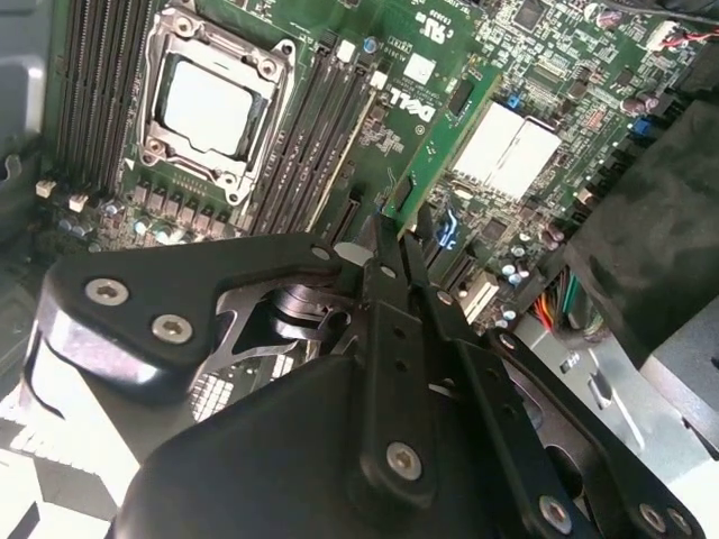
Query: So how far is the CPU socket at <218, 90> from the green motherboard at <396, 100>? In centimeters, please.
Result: They're about 9.6cm apart.
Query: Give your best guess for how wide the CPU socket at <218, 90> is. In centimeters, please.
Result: Something like 7.7cm.
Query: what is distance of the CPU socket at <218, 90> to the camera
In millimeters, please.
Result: It's about 239mm away.
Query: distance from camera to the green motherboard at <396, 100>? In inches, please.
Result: Somewhere near 9.5in.
